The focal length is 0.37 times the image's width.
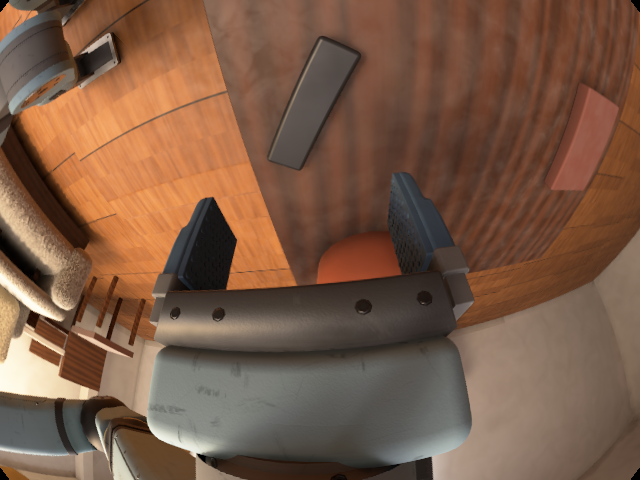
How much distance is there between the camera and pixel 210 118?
0.62 m

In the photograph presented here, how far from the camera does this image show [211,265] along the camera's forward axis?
111 millimetres

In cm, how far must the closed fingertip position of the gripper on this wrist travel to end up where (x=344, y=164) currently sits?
20.4

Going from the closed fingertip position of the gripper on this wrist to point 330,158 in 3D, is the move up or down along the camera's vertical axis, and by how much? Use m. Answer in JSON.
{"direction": "up", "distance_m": 0.091}

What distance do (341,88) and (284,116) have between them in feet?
0.23

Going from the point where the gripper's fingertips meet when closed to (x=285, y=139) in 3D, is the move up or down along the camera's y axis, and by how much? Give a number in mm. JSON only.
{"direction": "up", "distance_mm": 103}

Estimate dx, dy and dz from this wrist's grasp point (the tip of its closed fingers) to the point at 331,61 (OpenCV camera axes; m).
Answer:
(0.020, -0.165, 0.063)

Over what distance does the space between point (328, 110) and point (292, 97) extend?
43 millimetres

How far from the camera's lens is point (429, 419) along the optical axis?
0.04 metres

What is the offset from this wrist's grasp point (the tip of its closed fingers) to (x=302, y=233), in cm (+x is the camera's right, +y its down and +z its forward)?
(-2.2, 0.6, 28.4)

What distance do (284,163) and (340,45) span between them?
160mm

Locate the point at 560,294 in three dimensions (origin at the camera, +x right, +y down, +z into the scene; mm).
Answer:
(3781, 857, 2263)

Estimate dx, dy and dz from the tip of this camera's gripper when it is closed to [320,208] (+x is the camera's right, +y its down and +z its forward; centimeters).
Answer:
(0.9, -3.3, 24.1)

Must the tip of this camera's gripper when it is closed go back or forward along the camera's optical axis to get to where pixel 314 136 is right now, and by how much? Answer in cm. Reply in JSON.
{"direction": "forward", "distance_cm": 13.2}

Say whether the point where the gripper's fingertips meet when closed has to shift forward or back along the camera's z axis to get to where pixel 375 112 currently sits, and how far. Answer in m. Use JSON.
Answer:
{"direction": "forward", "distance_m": 0.122}

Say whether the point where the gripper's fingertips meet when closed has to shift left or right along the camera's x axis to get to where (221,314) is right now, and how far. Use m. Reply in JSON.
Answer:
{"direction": "left", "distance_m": 0.021}

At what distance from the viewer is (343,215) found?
1.260 ft

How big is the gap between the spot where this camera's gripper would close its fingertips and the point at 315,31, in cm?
20.3

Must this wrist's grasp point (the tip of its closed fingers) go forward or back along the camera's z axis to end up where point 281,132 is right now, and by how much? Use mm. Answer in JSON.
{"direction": "forward", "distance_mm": 126}

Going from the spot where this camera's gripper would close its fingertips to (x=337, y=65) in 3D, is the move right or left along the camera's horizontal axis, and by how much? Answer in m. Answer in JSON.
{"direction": "right", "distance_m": 0.027}
